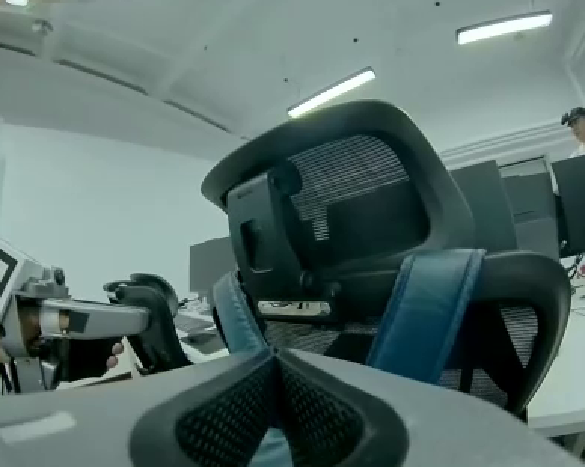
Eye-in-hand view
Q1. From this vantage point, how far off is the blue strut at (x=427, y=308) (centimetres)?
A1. 15.7

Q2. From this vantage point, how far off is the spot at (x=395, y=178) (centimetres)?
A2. 20.4

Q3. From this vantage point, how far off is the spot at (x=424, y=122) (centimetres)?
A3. 284.7

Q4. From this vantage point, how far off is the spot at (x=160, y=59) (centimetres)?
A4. 195.0

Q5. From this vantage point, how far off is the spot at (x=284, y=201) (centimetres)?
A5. 21.4

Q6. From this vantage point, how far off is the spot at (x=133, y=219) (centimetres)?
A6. 190.9

